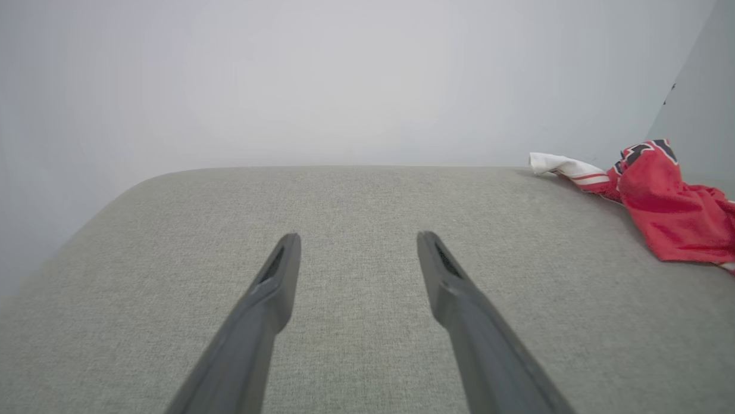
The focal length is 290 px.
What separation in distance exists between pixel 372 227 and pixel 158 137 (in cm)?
48.5

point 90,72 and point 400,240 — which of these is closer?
point 400,240

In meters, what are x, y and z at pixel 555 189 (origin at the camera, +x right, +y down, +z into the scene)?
(0.254, -0.024, 0.397)

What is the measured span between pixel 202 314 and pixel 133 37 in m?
0.482

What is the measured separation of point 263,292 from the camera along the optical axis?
2.98 inches

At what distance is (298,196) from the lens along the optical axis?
1.228 ft

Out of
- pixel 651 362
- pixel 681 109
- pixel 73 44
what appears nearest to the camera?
pixel 651 362

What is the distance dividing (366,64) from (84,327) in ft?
1.622

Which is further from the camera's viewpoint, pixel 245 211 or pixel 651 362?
pixel 245 211

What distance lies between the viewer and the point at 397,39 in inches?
18.99

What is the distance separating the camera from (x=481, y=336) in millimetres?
67

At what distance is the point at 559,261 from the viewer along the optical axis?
0.279 meters

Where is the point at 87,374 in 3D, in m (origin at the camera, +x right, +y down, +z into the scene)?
(-0.196, 0.117, 0.193)

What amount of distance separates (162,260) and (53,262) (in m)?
0.126

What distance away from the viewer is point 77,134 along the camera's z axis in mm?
517

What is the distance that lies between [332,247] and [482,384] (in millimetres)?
235

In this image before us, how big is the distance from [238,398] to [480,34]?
1.947ft

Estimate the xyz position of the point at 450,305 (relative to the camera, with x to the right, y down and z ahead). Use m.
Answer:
(0.022, 0.026, 0.078)

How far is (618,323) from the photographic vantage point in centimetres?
22.8

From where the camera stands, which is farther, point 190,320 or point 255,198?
point 255,198

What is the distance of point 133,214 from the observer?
351 millimetres

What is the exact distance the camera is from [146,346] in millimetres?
209

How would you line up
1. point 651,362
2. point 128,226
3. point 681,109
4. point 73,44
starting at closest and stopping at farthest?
point 651,362 < point 128,226 < point 73,44 < point 681,109
